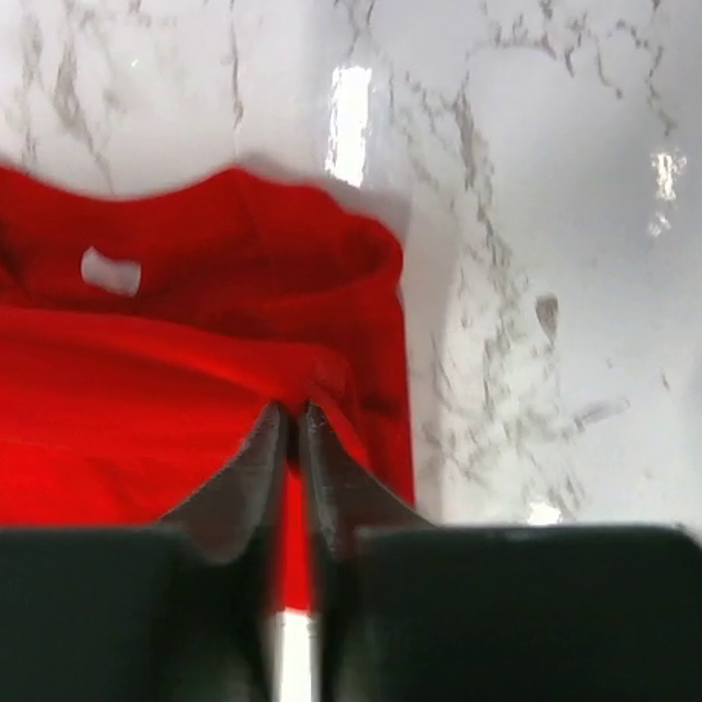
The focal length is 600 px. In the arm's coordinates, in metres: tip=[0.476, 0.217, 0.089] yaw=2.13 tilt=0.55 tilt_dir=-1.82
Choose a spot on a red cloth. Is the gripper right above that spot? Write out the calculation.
Red cloth: pixel (16, 393)
Spot straight below the gripper: (375, 306)
Offset right in the image: about -0.115 m
Offset up in the image: about -0.029 m
Image right, in the arm's axes = (cos(yaw), sin(yaw)) = (cos(2.13), sin(2.13)) = (-0.531, 0.848)
Image up, in the arm's axes = (-sin(yaw), cos(yaw)) = (-0.848, -0.531)
Move = offset right * image right + offset up * image up = -0.115 * (-0.531, 0.848) + (-0.029) * (-0.848, -0.531) = (0.086, -0.082) m
New position = tip + move = (0.476, 0.217) + (0.086, -0.082) = (0.562, 0.135) m
Length of the move = sqrt(0.086^2 + (-0.082)^2) = 0.119 m
Lined up (within 0.02 m)? 0.119 >= 0.02, so no
